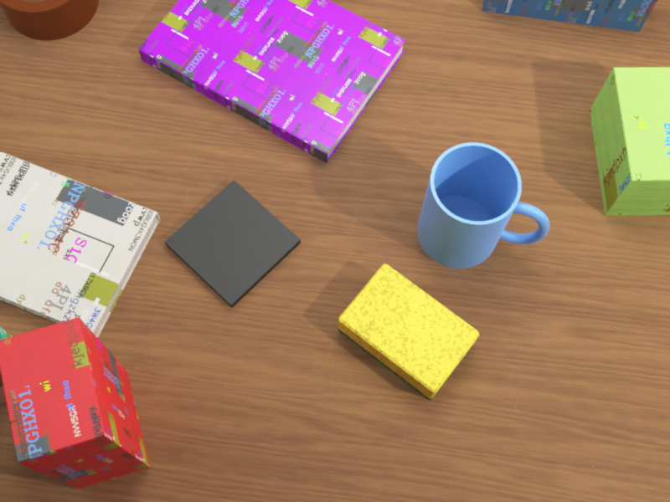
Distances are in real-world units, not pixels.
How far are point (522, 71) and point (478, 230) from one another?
0.253 metres

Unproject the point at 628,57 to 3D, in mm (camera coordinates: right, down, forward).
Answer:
(312, -206, 904)

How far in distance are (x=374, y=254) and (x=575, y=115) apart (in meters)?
0.261

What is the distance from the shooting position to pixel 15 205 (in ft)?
2.661

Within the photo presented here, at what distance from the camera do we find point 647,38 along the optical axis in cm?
91.4

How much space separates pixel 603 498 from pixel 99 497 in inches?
17.12

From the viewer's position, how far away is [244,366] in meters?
0.775

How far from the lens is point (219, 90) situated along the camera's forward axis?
856 mm

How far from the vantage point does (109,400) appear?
64.0cm

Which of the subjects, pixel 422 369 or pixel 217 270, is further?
pixel 217 270

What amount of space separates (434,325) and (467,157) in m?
0.154

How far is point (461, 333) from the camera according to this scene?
2.470ft

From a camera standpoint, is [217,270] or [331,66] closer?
[217,270]

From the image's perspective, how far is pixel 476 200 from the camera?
0.833 meters

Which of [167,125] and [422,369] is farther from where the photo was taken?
[167,125]

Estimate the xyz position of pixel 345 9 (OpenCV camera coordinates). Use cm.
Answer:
(1.1, -25.4, 89.5)

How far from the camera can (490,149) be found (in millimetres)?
741
